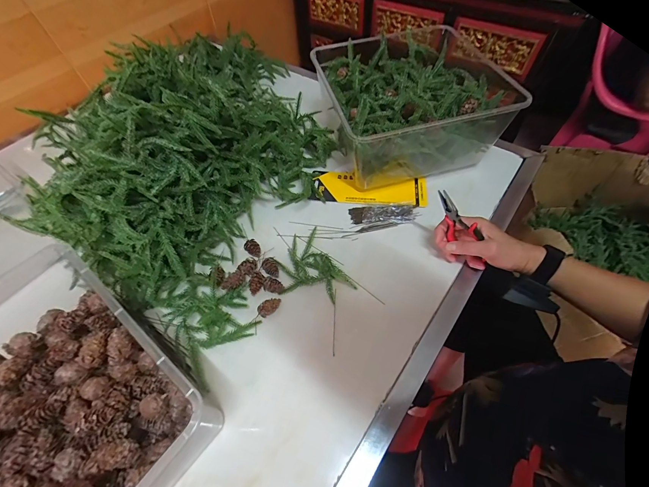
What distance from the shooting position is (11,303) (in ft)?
1.601

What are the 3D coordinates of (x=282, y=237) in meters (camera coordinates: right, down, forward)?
(-0.075, -0.011, 0.524)

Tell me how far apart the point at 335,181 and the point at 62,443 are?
0.521 metres

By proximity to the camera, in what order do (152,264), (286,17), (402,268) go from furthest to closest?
(286,17), (402,268), (152,264)

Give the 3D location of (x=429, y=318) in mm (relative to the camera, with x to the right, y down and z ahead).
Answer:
(154, 110, 431)

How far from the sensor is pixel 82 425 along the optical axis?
284 mm

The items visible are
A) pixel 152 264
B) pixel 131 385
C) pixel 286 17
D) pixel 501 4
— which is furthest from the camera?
pixel 286 17

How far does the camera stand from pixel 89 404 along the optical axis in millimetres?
312

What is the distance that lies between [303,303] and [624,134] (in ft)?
4.508

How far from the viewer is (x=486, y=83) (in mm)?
518

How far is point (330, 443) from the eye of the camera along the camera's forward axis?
356mm

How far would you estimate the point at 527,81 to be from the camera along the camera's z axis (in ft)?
2.816

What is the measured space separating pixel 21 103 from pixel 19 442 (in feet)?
2.544

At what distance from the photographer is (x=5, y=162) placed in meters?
0.642

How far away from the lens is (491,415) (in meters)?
0.339

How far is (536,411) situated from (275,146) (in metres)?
0.547

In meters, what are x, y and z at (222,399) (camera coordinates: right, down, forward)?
(-0.134, 0.205, 0.386)

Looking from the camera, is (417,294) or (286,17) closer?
(417,294)

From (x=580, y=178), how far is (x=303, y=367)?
1.174 m

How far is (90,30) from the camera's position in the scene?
0.733 m

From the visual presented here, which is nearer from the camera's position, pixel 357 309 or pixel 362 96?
pixel 357 309

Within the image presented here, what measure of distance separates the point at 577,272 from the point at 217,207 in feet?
1.749

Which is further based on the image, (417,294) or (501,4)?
(501,4)
